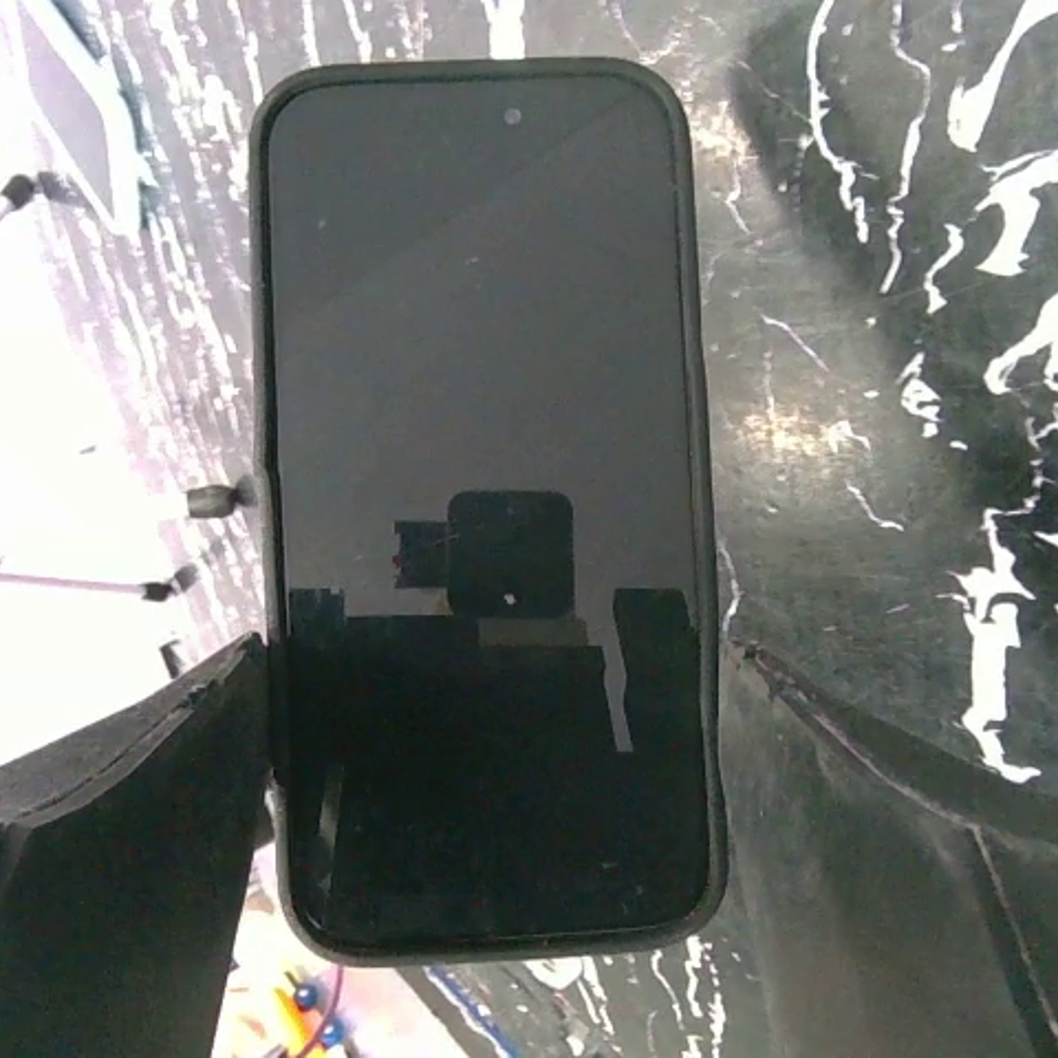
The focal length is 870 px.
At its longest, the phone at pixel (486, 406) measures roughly 133 mm.
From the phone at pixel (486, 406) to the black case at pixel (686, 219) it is 40 mm.
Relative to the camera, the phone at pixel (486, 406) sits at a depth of 128 mm.
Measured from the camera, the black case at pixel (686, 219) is 127 mm away.
